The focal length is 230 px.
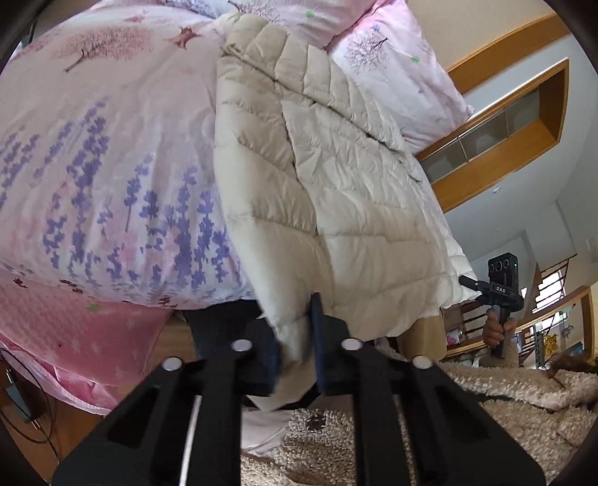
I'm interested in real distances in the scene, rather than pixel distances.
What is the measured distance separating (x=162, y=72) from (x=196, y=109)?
0.063 meters

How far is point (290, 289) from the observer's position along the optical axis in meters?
0.104

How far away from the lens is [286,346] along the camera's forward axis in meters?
0.092

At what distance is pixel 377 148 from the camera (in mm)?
328

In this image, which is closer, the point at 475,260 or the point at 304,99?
the point at 304,99

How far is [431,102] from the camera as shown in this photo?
0.514 m

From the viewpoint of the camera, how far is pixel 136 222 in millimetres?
92

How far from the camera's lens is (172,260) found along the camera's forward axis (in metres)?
0.101

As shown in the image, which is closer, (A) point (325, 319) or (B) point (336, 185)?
(A) point (325, 319)

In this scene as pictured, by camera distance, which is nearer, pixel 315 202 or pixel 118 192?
pixel 118 192

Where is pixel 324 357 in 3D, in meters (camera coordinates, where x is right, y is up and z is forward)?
(0.009, -0.040, 0.074)

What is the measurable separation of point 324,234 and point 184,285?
91 millimetres

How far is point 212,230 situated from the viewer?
12.1cm

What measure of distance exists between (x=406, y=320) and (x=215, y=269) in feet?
0.585

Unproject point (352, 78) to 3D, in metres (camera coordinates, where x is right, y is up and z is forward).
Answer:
(0.145, 0.435, 0.484)

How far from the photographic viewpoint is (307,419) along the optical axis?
19.2cm

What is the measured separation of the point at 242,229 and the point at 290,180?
5.9 cm
